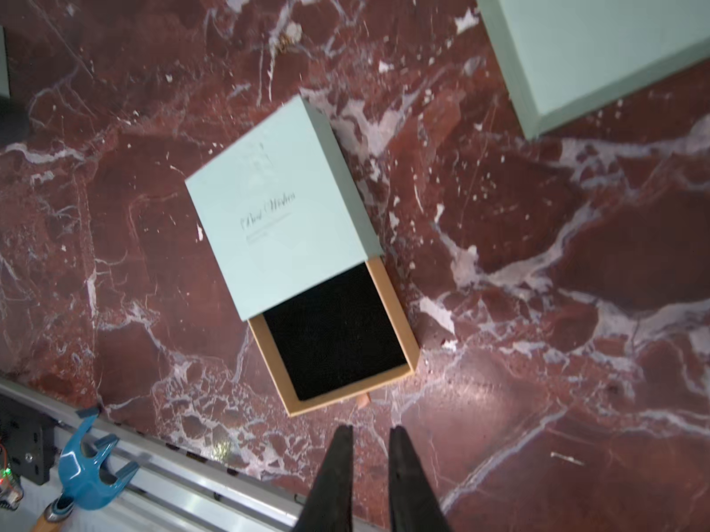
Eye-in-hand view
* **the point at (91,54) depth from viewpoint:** 0.27 m
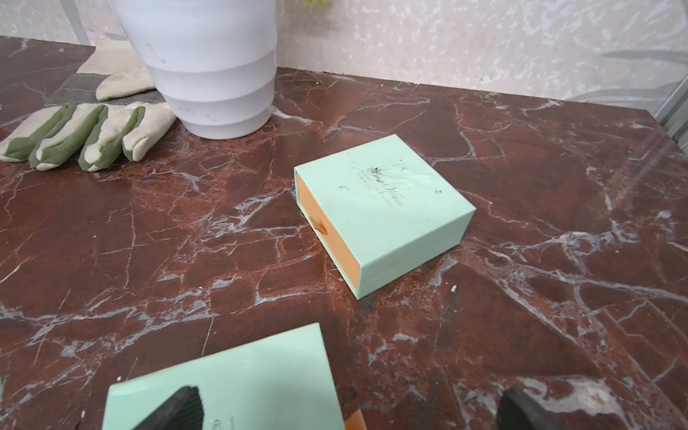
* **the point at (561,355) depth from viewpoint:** 0.17 m
